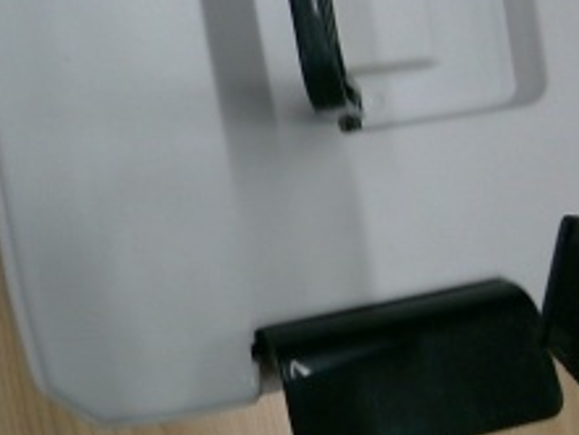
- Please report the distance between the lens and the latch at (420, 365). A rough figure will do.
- 13 cm
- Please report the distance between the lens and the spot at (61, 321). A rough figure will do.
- 13 cm
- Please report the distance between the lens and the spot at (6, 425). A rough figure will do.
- 26 cm
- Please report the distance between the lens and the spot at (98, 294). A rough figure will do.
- 13 cm
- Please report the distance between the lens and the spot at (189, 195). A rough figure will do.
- 14 cm
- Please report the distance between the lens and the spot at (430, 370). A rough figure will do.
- 13 cm
